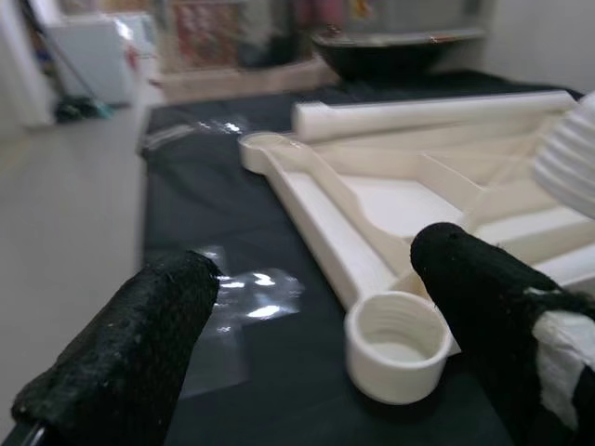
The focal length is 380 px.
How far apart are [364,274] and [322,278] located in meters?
0.03

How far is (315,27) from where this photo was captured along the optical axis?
3.753 feet

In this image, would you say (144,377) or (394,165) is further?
(394,165)

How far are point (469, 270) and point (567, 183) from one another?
0.377 ft

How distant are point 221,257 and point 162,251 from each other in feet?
0.18

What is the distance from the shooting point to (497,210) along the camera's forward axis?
326mm

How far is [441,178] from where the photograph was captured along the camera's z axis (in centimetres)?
39.0

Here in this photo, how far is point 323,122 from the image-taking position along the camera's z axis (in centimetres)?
43.6

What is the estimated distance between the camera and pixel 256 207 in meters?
0.38

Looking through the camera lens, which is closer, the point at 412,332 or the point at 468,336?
the point at 468,336

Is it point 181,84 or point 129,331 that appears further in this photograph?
point 181,84

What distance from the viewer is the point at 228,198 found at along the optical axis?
39.7cm

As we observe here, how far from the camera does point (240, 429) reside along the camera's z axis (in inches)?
7.56

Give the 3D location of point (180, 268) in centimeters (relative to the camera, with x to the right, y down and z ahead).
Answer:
(-2.8, 1.1, 8.5)

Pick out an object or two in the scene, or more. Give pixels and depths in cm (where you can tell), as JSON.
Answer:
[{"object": "round corner socket", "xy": [395, 347], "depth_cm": 20.9}, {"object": "clear plastic bag", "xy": [247, 296]}]

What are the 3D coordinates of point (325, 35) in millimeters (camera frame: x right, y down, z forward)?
(58, -475, 964)

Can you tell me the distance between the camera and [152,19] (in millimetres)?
998

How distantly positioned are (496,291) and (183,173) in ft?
1.40
